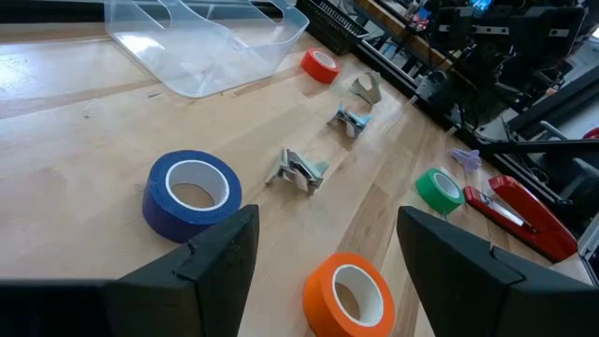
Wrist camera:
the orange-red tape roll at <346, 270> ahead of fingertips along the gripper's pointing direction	92 mm.
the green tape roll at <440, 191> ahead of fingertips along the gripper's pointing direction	263 mm.
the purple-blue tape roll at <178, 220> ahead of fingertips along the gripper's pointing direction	66 mm.
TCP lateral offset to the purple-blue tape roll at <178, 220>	85 mm to the left.
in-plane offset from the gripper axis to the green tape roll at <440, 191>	169 mm to the right / 103 mm down.
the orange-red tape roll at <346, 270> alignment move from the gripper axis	23 mm to the right / 93 mm down.
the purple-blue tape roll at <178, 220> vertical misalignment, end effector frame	36 mm down.
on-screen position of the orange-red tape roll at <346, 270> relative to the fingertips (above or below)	Below.
